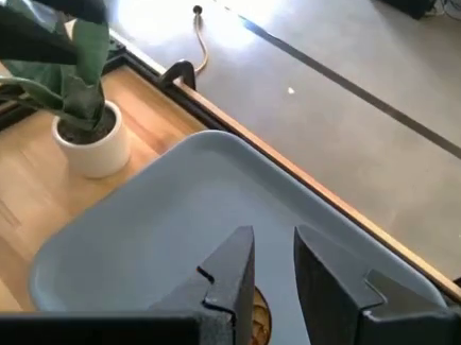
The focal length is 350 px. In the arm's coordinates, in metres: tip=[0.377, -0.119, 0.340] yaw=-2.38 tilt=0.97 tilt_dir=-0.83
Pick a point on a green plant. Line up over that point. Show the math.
Green plant: pixel (92, 137)
Going straight down, the gripper lands: below the image
Gap right in the image ≈ -0.214 m
Gap up in the image ≈ 0.276 m
Image right, in the arm's axes = (cos(yaw), sin(yaw)) = (cos(-2.38), sin(-2.38)) = (-0.724, -0.690)
Image up, in the arm's axes = (-sin(yaw), cos(yaw)) = (0.690, -0.724)
Move = gap right · image right + gap up · image up = -0.214 · (-0.724, -0.690) + 0.276 · (0.690, -0.724) = (0.345, -0.052) m
New position = tip + move = (0.377, -0.119) + (0.345, -0.052) = (0.722, -0.171) m
Length of the move = √(0.345² + (-0.052)²) = 0.349 m
Already lined up (within 0.02 m)? 0.349 ≥ 0.02, so no
